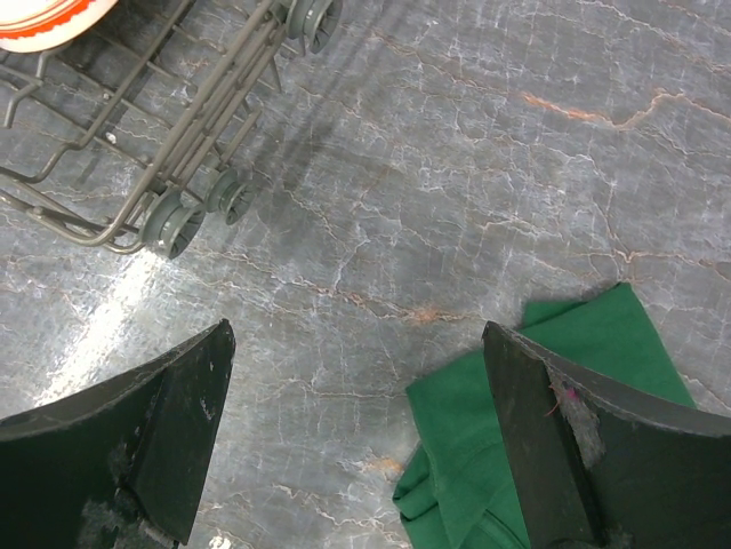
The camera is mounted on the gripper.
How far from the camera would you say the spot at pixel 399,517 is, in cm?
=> About 28.8 cm from the camera.
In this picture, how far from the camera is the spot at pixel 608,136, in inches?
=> Roughly 12.4 in from the viewpoint.
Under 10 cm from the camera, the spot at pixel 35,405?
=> No
